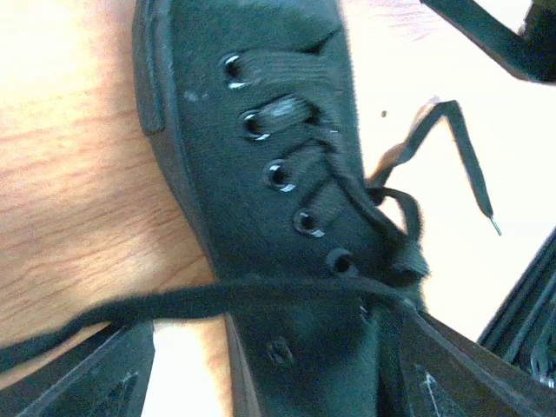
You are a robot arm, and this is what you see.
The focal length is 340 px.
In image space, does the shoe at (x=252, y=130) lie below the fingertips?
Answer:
No.
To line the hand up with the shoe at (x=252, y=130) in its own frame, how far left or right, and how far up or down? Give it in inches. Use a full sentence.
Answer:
The sideways and vertical offset from the gripper's axis to the shoe at (x=252, y=130) is 0.3 in left and 2.0 in up.
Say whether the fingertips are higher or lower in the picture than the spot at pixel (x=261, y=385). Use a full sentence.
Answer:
The fingertips are higher in the picture.
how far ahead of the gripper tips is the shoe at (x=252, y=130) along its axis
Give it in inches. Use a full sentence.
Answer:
Only counting the approach direction, the shoe at (x=252, y=130) is forward of the fingertip plane by 1.1 in.
